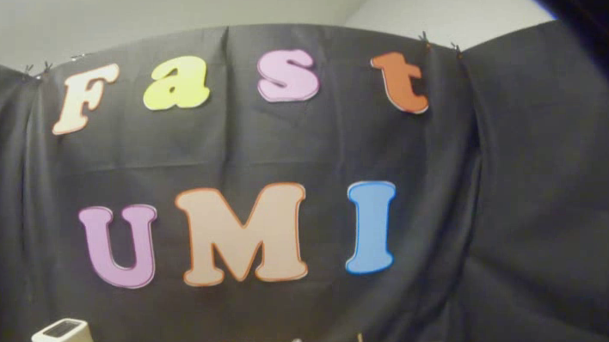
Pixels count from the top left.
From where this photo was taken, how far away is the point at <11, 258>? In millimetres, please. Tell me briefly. The distance between the lens and the point at <11, 258> is 463mm.
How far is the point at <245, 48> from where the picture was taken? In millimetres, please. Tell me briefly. The distance between the lens and the point at <245, 48> is 883mm.
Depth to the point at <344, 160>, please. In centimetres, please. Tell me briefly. Along the camera's viewing axis, the point at <344, 160> is 82.0cm out.
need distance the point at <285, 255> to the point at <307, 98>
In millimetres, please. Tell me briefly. The 3D distance between the point at <285, 255> and the point at <307, 98> comes to 546mm.
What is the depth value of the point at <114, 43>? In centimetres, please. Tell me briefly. The point at <114, 43> is at a depth of 78.4cm.
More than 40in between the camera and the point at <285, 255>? No
